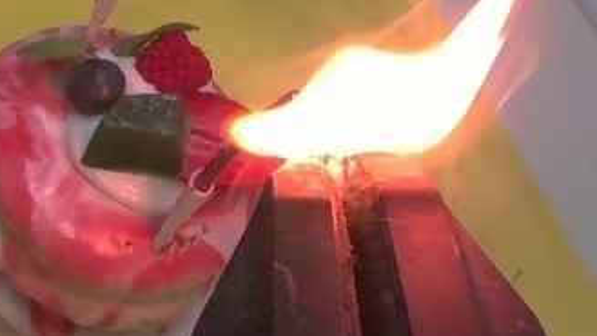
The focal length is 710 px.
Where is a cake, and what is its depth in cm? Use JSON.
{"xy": [78, 149], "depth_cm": 17.6}
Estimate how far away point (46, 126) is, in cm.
17.8
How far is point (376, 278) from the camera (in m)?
0.071
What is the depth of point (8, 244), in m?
0.175
